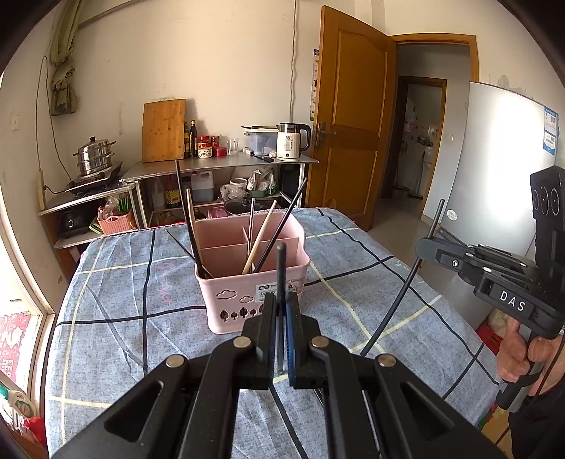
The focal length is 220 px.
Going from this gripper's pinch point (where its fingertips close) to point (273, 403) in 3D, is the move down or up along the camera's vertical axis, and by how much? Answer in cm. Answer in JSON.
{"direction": "down", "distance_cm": 15.8}

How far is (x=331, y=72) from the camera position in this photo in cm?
109.7

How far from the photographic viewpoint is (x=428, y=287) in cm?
38.3

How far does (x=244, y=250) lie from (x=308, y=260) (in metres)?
0.09

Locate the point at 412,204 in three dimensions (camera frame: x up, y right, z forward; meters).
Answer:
(0.633, 2.197, 3.069)

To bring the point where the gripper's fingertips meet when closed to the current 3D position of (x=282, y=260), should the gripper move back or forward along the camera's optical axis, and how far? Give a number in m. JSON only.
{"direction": "back", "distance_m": 0.020}

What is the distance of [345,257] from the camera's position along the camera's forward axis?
0.47m

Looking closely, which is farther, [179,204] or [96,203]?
[179,204]

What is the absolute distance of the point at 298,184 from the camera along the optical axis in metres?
1.51

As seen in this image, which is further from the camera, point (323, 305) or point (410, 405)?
point (323, 305)

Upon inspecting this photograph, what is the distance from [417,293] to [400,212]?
2783 mm

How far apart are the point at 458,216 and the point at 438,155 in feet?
6.54

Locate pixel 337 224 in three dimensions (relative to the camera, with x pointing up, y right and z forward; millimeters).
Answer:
(53, 166, 609)

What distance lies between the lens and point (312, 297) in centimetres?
36.9

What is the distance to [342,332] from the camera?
305mm

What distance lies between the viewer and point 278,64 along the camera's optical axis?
1.24 metres

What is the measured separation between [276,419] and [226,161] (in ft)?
4.20

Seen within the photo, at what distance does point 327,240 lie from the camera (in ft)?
1.74

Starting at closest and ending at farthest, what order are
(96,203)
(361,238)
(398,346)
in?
(398,346), (361,238), (96,203)

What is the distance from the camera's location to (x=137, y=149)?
1190 mm

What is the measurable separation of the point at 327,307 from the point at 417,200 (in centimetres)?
387.0

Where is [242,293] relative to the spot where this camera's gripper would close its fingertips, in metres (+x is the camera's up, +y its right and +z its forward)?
(-0.029, -0.046, 0.136)

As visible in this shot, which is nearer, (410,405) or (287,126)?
(410,405)

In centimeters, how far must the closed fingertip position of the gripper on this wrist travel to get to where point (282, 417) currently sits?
18.1

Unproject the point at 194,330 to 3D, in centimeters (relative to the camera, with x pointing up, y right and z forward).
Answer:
(-13.1, -12.8, 29.1)

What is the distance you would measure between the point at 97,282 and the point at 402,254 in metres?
2.13

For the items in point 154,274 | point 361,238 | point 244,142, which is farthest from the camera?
point 244,142
